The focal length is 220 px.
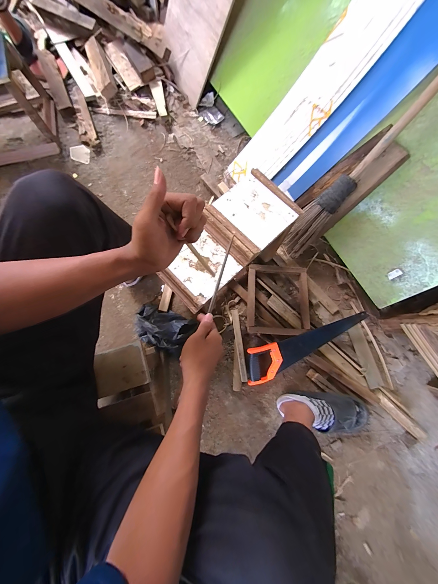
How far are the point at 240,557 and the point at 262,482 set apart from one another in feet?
0.259

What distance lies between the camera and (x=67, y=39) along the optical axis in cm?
103.2

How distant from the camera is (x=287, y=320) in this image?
77.6 cm

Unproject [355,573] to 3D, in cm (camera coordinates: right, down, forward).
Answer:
(39.5, 81.4, 64.2)

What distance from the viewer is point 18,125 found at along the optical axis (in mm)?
981

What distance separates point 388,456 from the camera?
0.709 metres

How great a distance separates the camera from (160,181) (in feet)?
0.796

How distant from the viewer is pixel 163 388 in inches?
24.51

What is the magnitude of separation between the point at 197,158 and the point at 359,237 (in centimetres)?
71.8

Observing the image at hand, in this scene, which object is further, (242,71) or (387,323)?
(242,71)

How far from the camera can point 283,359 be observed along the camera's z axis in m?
0.736

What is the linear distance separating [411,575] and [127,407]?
0.939 m

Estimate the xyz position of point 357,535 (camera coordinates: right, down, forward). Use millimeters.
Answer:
(415, 730, 666)

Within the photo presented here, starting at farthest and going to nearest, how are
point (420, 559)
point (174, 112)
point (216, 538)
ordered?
1. point (174, 112)
2. point (420, 559)
3. point (216, 538)

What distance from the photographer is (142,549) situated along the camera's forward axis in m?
0.237

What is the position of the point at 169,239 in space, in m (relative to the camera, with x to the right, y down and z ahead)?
(-0.068, -0.073, 0.307)

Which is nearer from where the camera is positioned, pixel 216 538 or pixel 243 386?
pixel 216 538

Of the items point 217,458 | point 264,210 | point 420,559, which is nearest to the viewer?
point 217,458

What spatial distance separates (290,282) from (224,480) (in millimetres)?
649

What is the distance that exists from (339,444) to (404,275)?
57.3cm

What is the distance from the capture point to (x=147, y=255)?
278mm

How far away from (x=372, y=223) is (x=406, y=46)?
423 millimetres

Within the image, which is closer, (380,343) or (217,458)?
(217,458)
